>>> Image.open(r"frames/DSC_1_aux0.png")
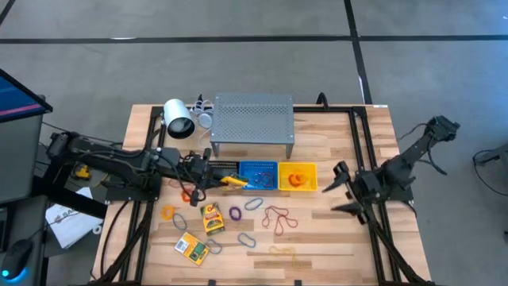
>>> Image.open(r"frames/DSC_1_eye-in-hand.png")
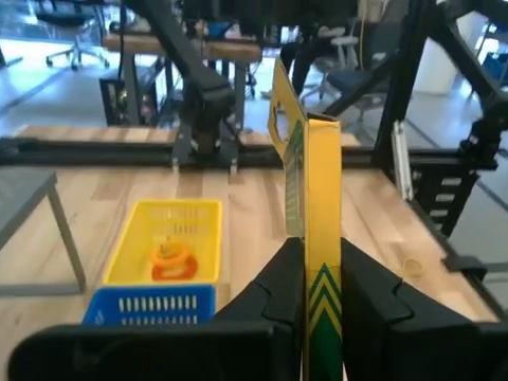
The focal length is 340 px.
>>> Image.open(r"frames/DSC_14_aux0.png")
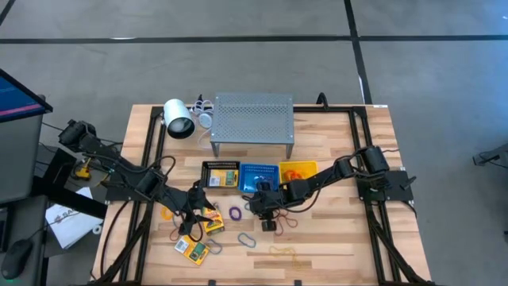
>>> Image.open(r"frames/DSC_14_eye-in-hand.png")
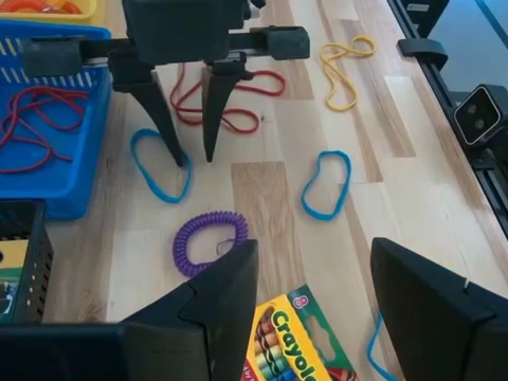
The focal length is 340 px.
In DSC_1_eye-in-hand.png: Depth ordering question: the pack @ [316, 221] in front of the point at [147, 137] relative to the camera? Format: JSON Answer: {"value": true}
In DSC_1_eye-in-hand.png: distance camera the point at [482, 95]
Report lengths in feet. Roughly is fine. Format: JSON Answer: {"value_ft": 2}
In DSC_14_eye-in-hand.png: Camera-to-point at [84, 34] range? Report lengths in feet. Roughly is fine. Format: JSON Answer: {"value_ft": 1}
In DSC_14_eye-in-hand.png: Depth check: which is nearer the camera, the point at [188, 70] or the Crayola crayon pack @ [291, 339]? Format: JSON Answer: {"value": "Crayola crayon pack @ [291, 339]"}
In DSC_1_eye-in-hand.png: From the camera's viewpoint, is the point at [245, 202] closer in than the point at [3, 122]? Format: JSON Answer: {"value": true}
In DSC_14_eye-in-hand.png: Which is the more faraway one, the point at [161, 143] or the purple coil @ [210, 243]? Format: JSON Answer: {"value": "point at [161, 143]"}
